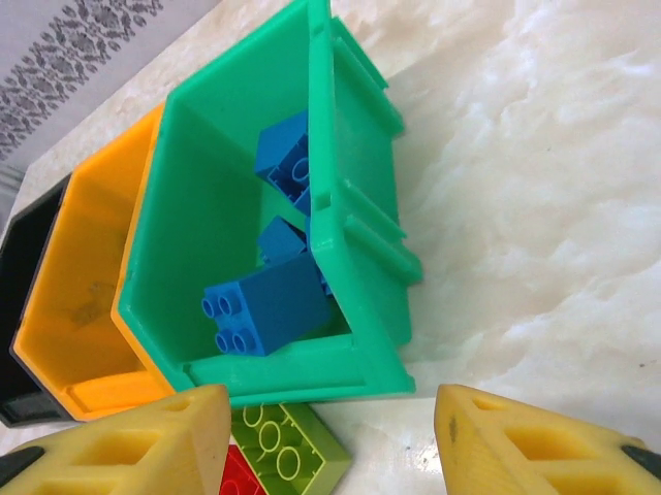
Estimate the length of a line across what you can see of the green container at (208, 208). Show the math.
Real size ≈ 18.0 cm
Edge pixels: (249, 36), (279, 402)
Apparent size = √((279 − 249)² + (402 − 36)²) = 367 px
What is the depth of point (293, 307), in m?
0.170
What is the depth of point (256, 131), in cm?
26.3
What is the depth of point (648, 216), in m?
0.146
